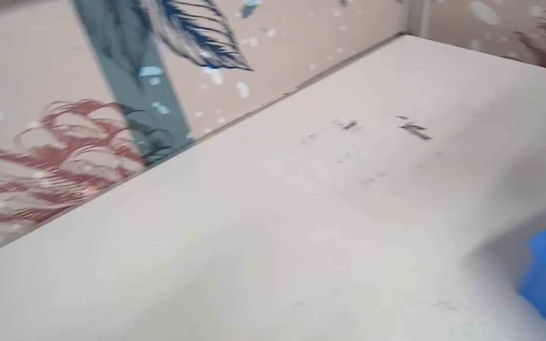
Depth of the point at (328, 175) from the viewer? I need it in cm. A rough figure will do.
44 centimeters

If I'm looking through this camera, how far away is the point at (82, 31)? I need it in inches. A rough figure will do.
17 inches

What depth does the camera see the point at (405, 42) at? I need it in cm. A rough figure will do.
73 centimeters

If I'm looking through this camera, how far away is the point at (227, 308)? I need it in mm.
319 millimeters

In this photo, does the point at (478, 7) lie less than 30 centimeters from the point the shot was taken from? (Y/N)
N

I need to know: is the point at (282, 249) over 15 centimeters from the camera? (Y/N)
Y

